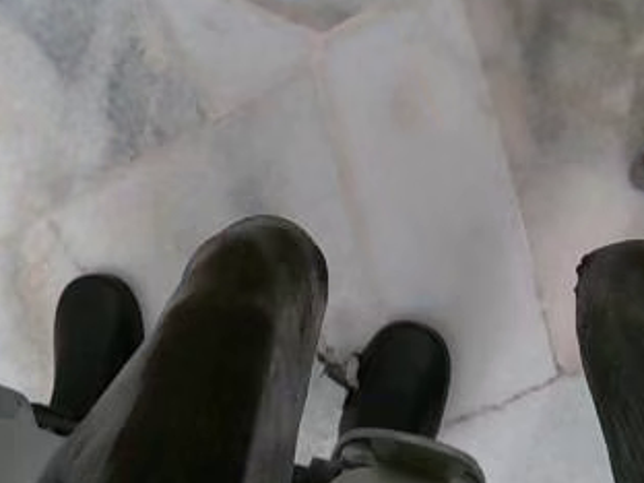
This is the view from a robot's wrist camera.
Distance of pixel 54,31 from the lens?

69.1cm.

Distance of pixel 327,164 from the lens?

65.5cm.

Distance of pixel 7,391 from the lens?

43.6cm.

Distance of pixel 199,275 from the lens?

8.3cm.

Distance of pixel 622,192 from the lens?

62.0cm.

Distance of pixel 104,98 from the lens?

68.4cm.

